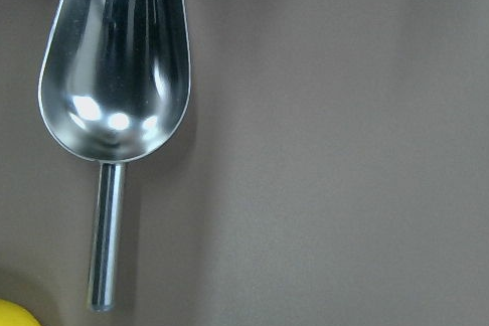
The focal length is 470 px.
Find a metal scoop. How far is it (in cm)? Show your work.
Location: (115, 74)
Edges: (40, 108), (168, 138)
Apparent size = √((168 - 40)² + (138 - 108)²) = 131 px
Actual size ≈ 8.3 cm
Depth = focal length · actual size / apparent size = 470 · 8.3 / 131 = 29.8 cm
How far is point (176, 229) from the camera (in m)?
0.34
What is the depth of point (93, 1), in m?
0.30
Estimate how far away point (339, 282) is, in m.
0.34
